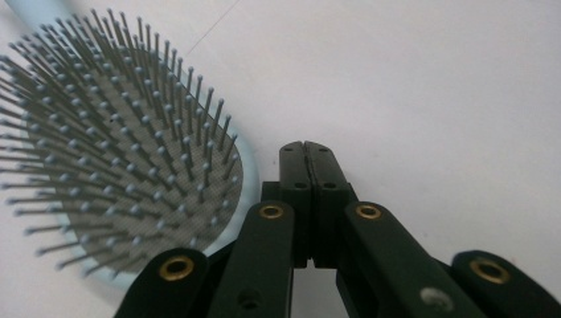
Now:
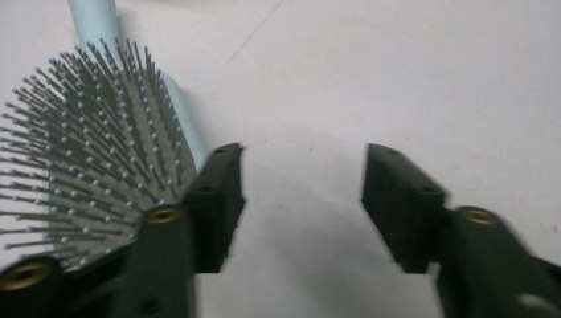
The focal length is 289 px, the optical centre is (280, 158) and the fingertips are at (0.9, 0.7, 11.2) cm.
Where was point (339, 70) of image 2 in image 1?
[309, 72]
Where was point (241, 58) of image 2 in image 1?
[202, 50]
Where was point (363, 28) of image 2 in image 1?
[337, 26]
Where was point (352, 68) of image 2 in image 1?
[323, 70]
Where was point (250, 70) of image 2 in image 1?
[212, 65]
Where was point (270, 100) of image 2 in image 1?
[233, 101]
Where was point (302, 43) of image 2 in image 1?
[271, 37]
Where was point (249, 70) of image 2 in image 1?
[211, 65]
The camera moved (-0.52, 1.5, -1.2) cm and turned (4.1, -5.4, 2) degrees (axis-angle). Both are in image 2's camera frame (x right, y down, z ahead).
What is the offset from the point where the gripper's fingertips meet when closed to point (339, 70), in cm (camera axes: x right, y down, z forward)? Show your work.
Same point in image 1: (309, 72)
Lens distortion: small
Corrected for the turn = (309, 72) rotated by (-4.1, 5.4, -2) degrees = (333, 92)
Parallax in y = 92 - 70 = 22 px
Pixels from centre = 92 - 158 = -66 px
Depth = (focal length · move down - pixels from centre · move ahead) / parallax = (289 · 1.5 - (-66) · (-1.2)) / 22 = (433.5 - 79.2) / 22 = 354.3 / 22 = 16.1 cm
Right of the camera = (x - centre x) · depth / focal length = (339 - 280) · 16.1 / 289 = 3.3 cm
Down from the camera = (y - centre y) · depth / focal length = (70 - 158) · 16.1 / 289 = -4.9 cm
Offset = (right, down, depth) - fingertips = (3.3, -4.9, 16.1) - (0.9, 0.7, 11.2) = (2.4, -5.6, 4.9) cm
Between the fingers? no
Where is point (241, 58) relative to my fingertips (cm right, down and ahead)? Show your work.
Same point in image 1: (202, 50)
Lens distortion: small
Corrected for the turn = (202, 50) rotated by (-4.1, 5.4, -2) degrees = (229, 77)
Parallax in y = 77 - 58 = 19 px
Pixels from centre = 77 - 158 = -81 px
Depth = (focal length · move down - pixels from centre · move ahead) / parallax = (289 · 1.5 - (-81) · (-1.2)) / 19 = (433.5 - 97.2) / 19 = 336.3 / 19 = 17.7 cm
Right of the camera = (x - centre x) · depth / focal length = (241 - 280) · 17.7 / 289 = -2.4 cm
Down from the camera = (y - centre y) · depth / focal length = (58 - 158) · 17.7 / 289 = -6.1 cm
Offset = (right, down, depth) - fingertips = (-2.4, -6.1, 17.7) - (0.9, 0.7, 11.2) = (-3.3, -6.8, 6.5) cm
Between the fingers? no
